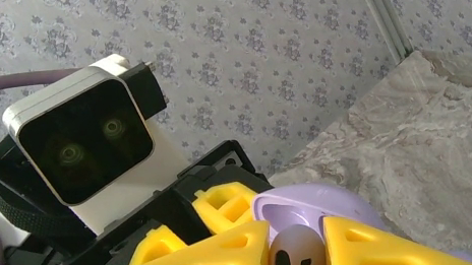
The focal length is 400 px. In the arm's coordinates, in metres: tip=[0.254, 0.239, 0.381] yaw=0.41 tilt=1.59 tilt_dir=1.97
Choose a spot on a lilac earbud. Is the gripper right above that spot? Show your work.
Lilac earbud: at (298, 262)
Spot straight below the gripper: below the image
Error right in the image ≈ 0.003 m
Error up in the image ≈ -0.012 m (measured parallel to the ground, though from here the point appears above the landing spot)
Image right, in the arm's axes = (cos(yaw), sin(yaw)) = (cos(0.41), sin(0.41)) = (0.917, 0.399)
Image up, in the arm's axes = (-sin(yaw), cos(yaw)) = (-0.399, 0.917)
Move = error right * image right + error up * image up = 0.003 * (0.917, 0.399) + (-0.012) * (-0.399, 0.917) = (0.008, -0.010) m
Goal = tip + move = (0.254, 0.239) + (0.008, -0.010) = (0.262, 0.229) m
Distance to move = sqrt(0.008^2 + (-0.010)^2) = 0.013 m
Lined up (within 0.02 m)? 0.013 < 0.02, so yes
